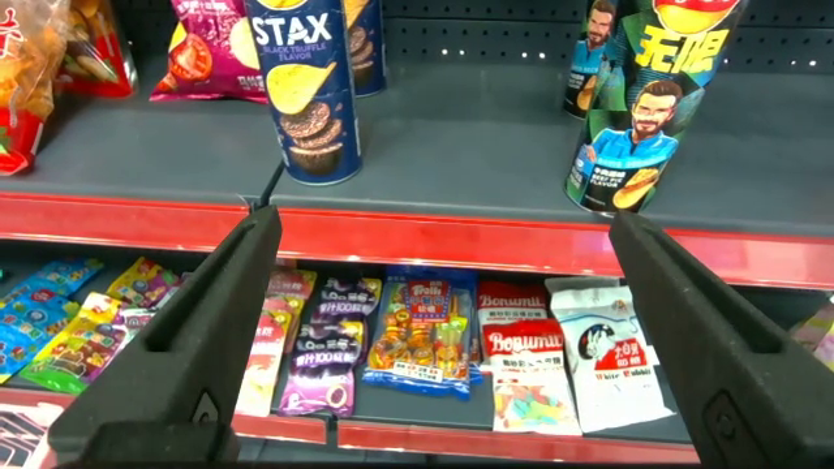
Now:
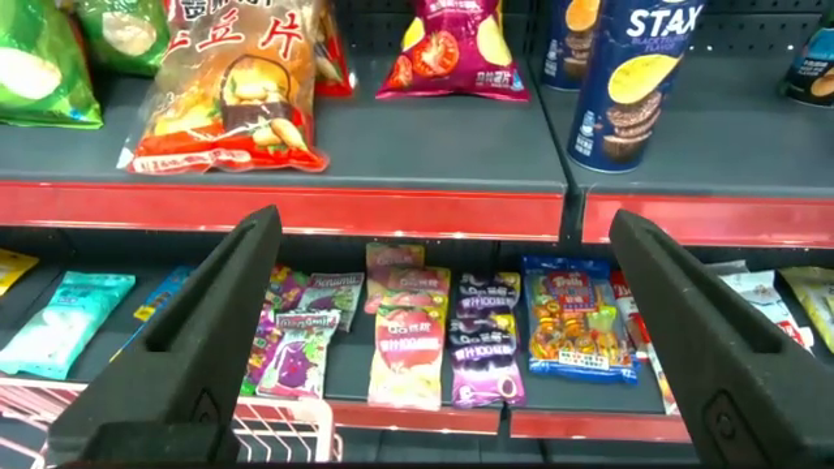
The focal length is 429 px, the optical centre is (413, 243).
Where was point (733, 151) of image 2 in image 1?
[459, 165]
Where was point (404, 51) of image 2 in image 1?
[169, 52]
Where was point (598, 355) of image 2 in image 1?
[434, 367]
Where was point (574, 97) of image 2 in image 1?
hidden
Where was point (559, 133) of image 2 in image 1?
hidden
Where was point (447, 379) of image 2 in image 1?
[281, 386]
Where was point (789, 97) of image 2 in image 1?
[564, 109]
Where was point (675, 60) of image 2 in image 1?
[324, 70]
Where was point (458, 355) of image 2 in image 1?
[298, 361]
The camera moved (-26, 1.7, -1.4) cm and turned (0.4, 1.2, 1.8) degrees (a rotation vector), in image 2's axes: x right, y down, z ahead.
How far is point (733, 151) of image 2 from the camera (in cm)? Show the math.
Same point in image 1: (459, 165)
Lens distortion: small
Corrected for the turn = (459, 165) rotated by (-0.4, -1.2, -1.8) degrees = (447, 167)
Shift in x = 447 − 733 = -286 px
Pixels from centre = 447 − 413 = 34 px
Depth = (focal length × move right − pixels from centre × move ahead) / shift = (429 × (-26) − 34 × (-1.4)) / (-286) = (-11154 − (-47.6)) / (-286) = -11106.4 / (-286) = 38.8 cm
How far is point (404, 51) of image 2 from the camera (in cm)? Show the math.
Same point in image 1: (169, 52)
Lens distortion: small
Corrected for the turn = (169, 52) rotated by (-0.4, -1.2, -1.8) degrees = (152, 61)
Shift in x = 152 − 404 = -252 px
Pixels from centre = 152 − 413 = -261 px
Depth = (focal length × move right − pixels from centre × move ahead) / shift = (429 × (-26) − (-261) × (-1.4)) / (-252) = (-11154 − 365.4) / (-252) = -11519.4 / (-252) = 45.7 cm
